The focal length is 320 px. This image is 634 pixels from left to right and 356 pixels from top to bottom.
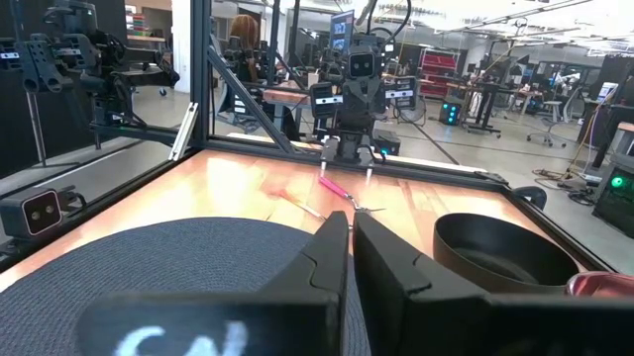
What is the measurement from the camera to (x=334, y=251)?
0.241ft

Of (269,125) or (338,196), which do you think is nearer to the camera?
(338,196)

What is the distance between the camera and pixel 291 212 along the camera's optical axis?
55.3 centimetres

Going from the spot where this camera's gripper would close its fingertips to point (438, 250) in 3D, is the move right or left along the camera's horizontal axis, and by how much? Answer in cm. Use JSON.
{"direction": "right", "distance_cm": 14.5}

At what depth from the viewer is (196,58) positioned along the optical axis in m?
0.729

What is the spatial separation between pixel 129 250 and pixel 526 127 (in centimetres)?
568.0

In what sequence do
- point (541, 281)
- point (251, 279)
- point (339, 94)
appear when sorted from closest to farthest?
1. point (251, 279)
2. point (541, 281)
3. point (339, 94)

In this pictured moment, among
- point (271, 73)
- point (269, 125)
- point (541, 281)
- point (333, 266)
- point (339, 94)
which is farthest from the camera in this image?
point (271, 73)

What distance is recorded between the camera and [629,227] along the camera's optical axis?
278.0 centimetres

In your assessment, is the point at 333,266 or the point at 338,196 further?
the point at 338,196

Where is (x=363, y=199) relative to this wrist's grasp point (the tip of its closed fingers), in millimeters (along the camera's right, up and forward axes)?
(83, -26, 526)

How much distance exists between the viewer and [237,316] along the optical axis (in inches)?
1.35

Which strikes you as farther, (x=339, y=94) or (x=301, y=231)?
(x=339, y=94)

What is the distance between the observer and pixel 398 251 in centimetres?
7.4

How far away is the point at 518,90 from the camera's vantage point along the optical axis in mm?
4725

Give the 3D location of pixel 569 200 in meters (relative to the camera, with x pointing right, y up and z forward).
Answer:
(2.725, -0.253, 3.403)

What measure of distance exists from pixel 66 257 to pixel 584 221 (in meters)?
3.810

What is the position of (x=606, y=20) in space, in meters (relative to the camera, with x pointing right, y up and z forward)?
(3.882, 2.089, 4.233)

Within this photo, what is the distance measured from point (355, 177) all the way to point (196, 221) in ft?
1.262

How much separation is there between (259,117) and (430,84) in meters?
4.591

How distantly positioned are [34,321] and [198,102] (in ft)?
1.883

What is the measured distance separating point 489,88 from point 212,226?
5.285 metres

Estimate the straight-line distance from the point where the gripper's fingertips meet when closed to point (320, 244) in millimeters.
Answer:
33

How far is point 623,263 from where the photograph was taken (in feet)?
7.577

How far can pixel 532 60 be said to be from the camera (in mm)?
4581

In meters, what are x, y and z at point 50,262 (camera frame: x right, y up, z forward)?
(-0.298, -0.096, 0.355)

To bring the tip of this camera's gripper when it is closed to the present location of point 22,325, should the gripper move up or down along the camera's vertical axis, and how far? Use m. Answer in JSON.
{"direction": "down", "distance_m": 0.113}
